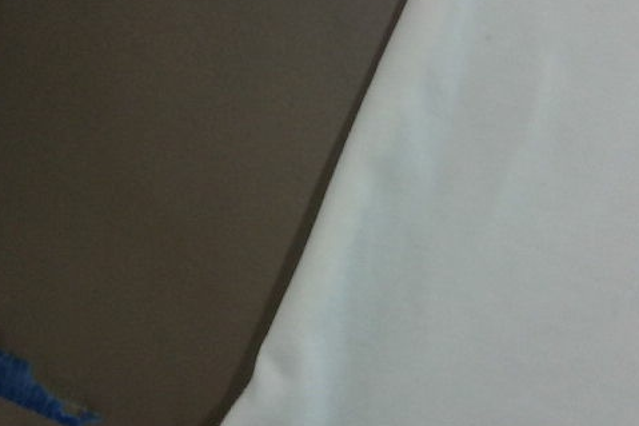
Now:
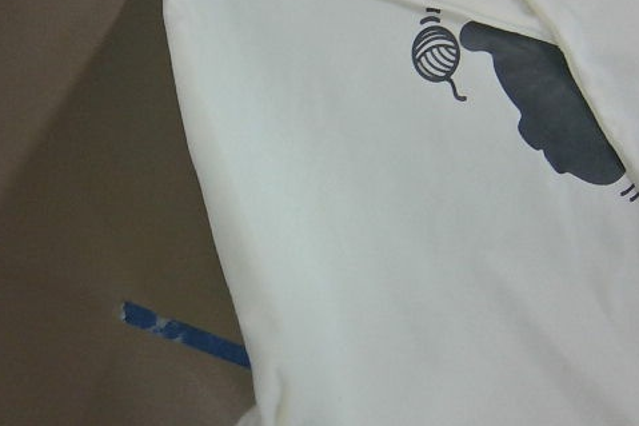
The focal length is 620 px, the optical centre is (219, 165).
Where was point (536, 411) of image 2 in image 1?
out of view
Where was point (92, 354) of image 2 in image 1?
out of view
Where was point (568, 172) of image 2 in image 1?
out of view
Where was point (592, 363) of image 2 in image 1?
out of view
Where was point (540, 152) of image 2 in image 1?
out of view
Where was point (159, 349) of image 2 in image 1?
out of view
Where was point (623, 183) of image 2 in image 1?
out of view
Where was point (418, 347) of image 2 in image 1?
out of view
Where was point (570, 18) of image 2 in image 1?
out of view
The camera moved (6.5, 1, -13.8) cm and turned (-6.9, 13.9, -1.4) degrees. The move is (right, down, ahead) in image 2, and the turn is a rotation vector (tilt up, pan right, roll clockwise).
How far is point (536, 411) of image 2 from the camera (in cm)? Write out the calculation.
Same point in image 1: out of view, so can't triangulate
Depth ≈ 35.8 cm
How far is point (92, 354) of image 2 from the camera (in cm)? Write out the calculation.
Same point in image 1: out of view, so can't triangulate
Depth ≈ 30.8 cm
